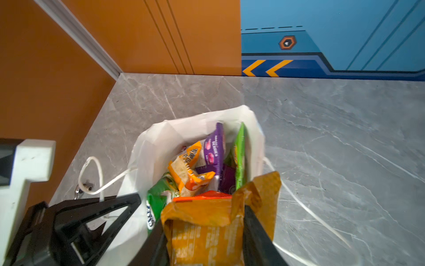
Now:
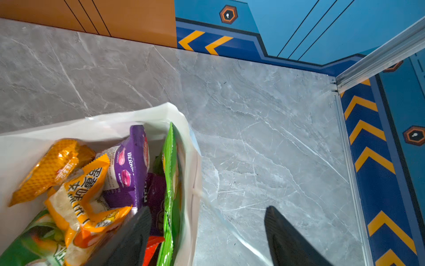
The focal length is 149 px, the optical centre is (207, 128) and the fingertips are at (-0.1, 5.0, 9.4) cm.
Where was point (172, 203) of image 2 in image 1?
[242, 174]
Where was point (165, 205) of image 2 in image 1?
[237, 177]
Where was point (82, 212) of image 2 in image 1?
[190, 169]
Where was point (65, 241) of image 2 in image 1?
[179, 188]
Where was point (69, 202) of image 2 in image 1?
[182, 165]
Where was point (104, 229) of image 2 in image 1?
[200, 182]
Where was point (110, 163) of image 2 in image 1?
[201, 148]
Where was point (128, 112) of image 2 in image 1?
[219, 111]
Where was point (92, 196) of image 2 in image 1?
[192, 165]
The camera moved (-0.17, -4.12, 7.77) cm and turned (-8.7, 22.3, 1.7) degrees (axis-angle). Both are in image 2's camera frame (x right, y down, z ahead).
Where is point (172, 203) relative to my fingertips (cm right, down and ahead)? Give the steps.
Match in image 1: (242, 174)
Lens distortion: small
Corrected for the turn = (242, 174) rotated by (8.7, -22.3, -1.7) degrees = (184, 149)
Parallax in y = 149 - 203 = -54 px
Pixels from centre = 149 - 128 = 21 px
Depth = (focal length × move down - pixels from centre × move ahead) / parallax = (149 × (-4.12) - 21 × 7.77) / (-54) = (-613.88 - 163.17) / (-54) = -777.05 / (-54) = 14.4 cm
Right of the camera ≈ -3.4 cm
Down from the camera ≈ 6.7 cm
Offset = (right, down, depth) - fingertips = (-3.4, 6.7, 14.4) - (-0.1, 5.0, 9.4) = (-3.3, 1.7, 5.0) cm
Between the fingers? no
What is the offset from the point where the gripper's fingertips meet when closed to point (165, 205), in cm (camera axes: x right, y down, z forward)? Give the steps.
Match in image 1: (237, 177)
Lens distortion: small
Corrected for the turn = (237, 177) rotated by (8.7, -22.3, -1.7) degrees = (179, 153)
Parallax in y = 153 - 205 = -52 px
Pixels from centre = 153 - 128 = 25 px
Depth = (focal length × move down - pixels from centre × move ahead) / parallax = (149 × (-4.12) - 25 × 7.77) / (-52) = (-613.88 - 194.25) / (-52) = -808.13 / (-52) = 15.5 cm
Right of the camera ≈ -4.3 cm
Down from the camera ≈ 7.4 cm
Offset = (right, down, depth) - fingertips = (-4.3, 7.4, 15.5) - (-0.1, 5.0, 9.4) = (-4.2, 2.4, 6.1) cm
Between the fingers? no
